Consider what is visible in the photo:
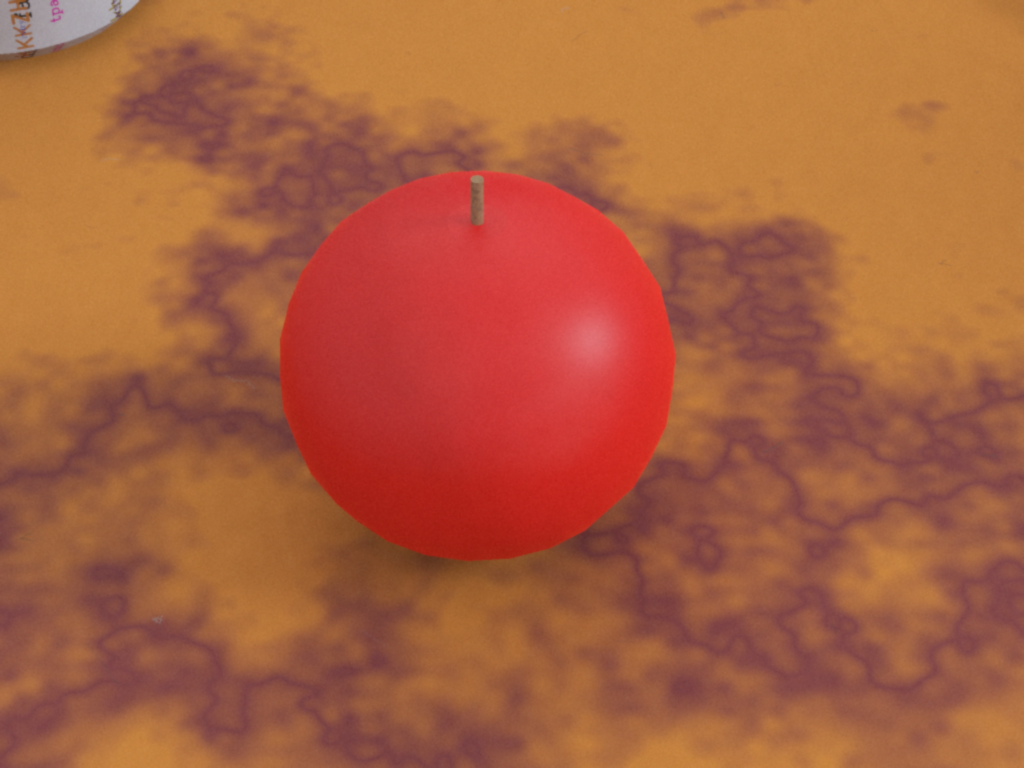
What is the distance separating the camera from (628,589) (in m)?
0.41

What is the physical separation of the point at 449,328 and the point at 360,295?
2.0cm

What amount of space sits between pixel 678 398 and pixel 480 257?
0.10 meters

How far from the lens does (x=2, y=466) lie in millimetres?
431

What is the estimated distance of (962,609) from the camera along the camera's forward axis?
403mm

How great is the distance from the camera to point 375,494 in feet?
1.24

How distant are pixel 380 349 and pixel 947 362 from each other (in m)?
0.16

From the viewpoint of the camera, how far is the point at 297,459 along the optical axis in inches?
17.07

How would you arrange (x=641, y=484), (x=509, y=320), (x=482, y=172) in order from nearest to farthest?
1. (x=509, y=320)
2. (x=482, y=172)
3. (x=641, y=484)

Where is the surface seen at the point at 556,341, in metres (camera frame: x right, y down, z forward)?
(0.008, -0.008, 0.365)

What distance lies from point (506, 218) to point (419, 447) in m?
0.05

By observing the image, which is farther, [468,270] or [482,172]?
[482,172]

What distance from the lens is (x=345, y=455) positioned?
375 millimetres

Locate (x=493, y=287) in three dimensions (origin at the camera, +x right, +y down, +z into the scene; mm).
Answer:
(-3, -18, 365)

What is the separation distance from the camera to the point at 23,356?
18.02 inches

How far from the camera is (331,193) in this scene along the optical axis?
0.51 meters

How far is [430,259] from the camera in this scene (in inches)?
14.55

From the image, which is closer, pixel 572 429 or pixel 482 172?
pixel 572 429

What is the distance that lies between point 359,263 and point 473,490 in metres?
0.05

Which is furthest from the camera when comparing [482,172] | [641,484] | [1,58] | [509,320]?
[1,58]

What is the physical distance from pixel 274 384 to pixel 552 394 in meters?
0.11

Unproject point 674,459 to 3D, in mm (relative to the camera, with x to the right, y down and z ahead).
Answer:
(36, 17, 435)
